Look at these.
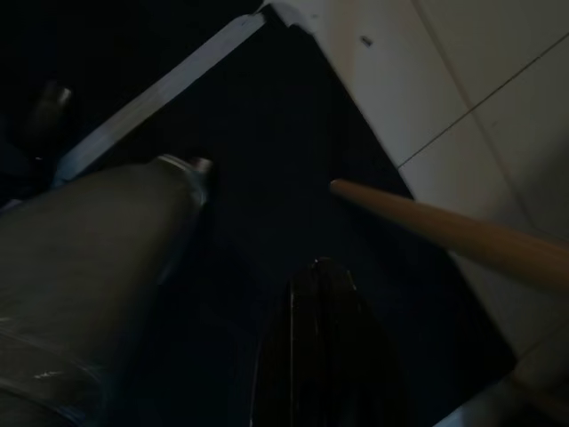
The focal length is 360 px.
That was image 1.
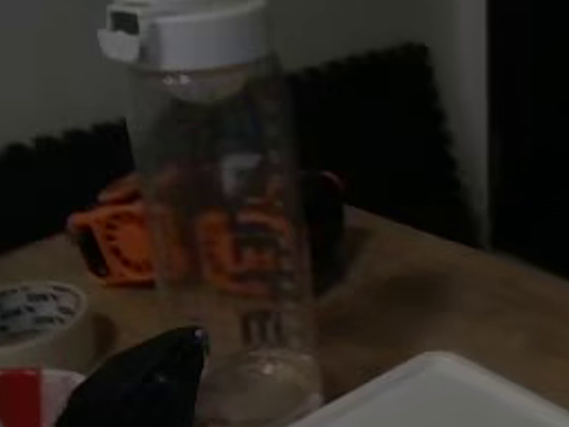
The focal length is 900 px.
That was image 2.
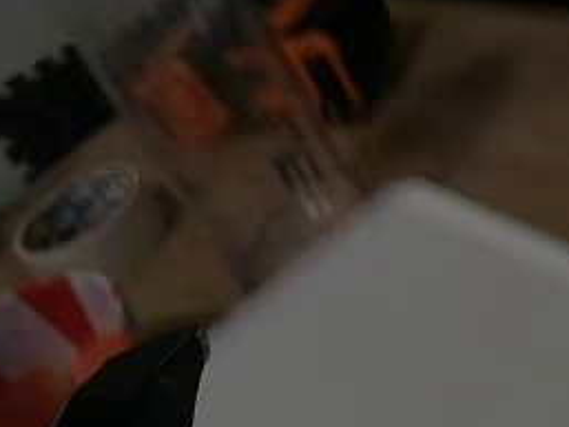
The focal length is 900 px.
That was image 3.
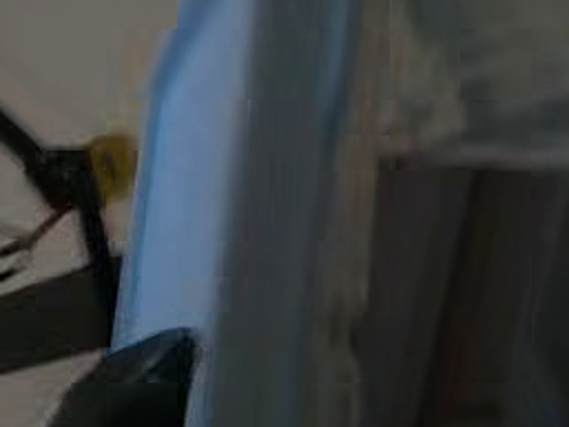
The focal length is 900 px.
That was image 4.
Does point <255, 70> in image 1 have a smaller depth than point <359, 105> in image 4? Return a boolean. False
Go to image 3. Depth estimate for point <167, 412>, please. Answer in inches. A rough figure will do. 4in.
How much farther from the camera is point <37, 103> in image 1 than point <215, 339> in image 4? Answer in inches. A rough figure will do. 17in.
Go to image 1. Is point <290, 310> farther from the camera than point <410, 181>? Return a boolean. False
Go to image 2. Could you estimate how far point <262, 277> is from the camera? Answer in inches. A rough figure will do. 17in.
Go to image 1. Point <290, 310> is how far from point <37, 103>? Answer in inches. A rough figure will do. 24in.
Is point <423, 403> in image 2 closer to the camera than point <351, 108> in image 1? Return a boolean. True
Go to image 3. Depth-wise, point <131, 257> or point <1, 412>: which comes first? Point <1, 412>.
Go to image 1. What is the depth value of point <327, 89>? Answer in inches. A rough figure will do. 23in.
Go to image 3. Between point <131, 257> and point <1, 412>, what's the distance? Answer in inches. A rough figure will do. 5in.
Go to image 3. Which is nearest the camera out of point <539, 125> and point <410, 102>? Point <539, 125>.
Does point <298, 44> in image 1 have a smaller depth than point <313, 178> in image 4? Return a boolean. False
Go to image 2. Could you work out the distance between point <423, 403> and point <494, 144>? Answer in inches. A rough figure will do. 32in.
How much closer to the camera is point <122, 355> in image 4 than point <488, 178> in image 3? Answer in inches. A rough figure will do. 14in.
